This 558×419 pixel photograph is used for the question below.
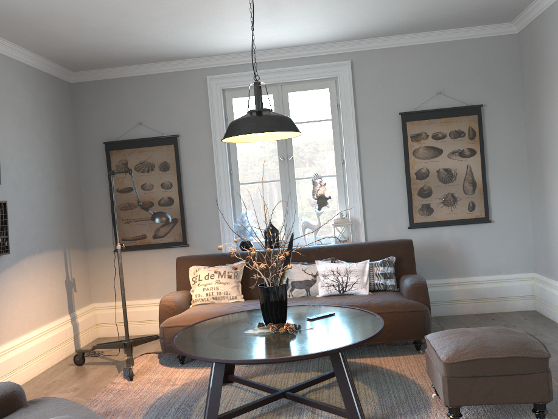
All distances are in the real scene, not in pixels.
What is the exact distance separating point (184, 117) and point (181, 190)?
75cm

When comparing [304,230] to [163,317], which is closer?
[163,317]

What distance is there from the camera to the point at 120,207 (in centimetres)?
553

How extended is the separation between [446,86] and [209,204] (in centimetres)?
261

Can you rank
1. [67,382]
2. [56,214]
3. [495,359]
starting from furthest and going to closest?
[56,214] → [67,382] → [495,359]

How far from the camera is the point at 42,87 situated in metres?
5.01

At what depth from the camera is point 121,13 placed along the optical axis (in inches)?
157

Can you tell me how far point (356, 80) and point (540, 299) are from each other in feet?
8.86

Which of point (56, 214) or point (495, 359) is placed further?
point (56, 214)

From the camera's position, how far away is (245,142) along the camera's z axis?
3.53 meters

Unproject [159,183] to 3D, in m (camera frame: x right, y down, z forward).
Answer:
(-1.21, -0.26, 5.49)

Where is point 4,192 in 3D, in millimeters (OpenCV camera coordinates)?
(-2177, -133, 4281)

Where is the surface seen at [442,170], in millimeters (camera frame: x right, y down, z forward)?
(1577, -380, 5223)

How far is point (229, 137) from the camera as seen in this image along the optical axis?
3.41 metres

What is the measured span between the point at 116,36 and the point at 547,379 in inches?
156

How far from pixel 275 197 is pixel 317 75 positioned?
1.27m

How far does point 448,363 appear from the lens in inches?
108

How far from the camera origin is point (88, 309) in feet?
18.0

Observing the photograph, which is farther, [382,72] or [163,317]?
[382,72]

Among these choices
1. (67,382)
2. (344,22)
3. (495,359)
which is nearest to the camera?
(495,359)

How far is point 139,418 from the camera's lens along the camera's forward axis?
10.8 feet

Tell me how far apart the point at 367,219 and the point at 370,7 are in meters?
2.00

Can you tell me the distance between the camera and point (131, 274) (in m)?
5.59
